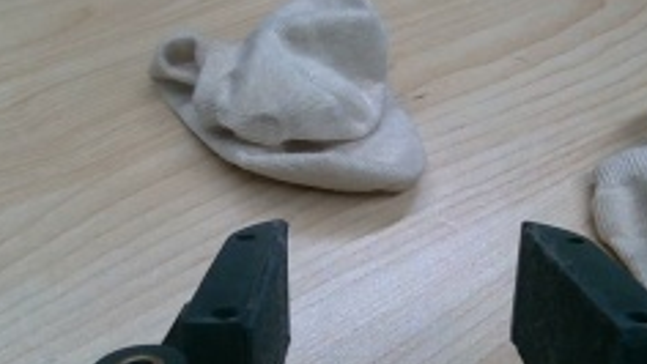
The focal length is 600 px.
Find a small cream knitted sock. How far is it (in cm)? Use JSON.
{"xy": [283, 99], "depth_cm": 19.0}
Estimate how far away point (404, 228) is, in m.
0.195
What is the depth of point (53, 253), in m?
0.177
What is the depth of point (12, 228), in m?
0.181
